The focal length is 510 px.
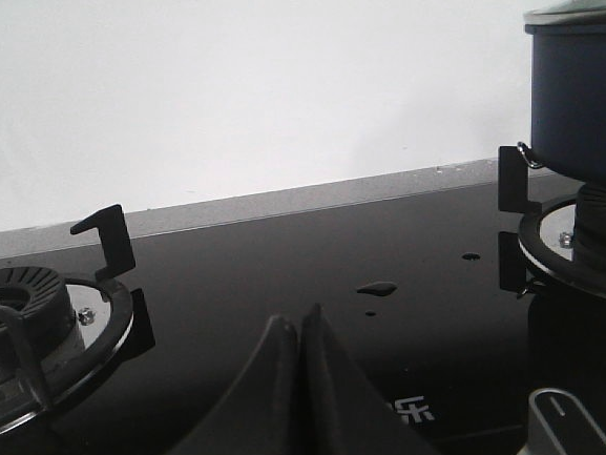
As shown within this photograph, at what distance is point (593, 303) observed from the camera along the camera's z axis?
0.285m

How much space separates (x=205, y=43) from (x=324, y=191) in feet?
0.625

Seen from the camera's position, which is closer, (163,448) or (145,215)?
(163,448)

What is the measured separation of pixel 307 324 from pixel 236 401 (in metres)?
0.034

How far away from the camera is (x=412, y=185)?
0.524 meters

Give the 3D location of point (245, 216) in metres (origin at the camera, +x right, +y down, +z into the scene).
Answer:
(-0.056, -0.010, 0.495)

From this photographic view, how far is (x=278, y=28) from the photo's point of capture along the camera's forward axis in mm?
507

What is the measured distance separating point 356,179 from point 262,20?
0.193 metres

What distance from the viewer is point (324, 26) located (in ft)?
1.683

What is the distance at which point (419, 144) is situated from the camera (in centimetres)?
56.9

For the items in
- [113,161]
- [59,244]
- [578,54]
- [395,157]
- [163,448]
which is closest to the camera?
[163,448]

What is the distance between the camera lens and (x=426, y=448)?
0.206 feet

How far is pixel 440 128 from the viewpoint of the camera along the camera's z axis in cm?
56.6

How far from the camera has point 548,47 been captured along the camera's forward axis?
285mm

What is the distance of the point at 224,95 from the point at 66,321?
0.291 metres

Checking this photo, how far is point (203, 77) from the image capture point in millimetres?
512

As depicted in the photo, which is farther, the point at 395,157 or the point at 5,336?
the point at 395,157

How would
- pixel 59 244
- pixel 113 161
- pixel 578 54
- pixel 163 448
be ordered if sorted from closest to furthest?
pixel 163 448
pixel 578 54
pixel 59 244
pixel 113 161

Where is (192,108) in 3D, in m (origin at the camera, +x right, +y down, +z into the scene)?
(-0.113, -0.121, 0.522)

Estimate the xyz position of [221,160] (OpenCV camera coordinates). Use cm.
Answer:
(-8.7, -7.2, 54.6)

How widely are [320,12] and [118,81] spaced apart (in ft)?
0.697

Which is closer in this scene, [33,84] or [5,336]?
[5,336]

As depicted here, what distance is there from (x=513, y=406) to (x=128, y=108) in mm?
438
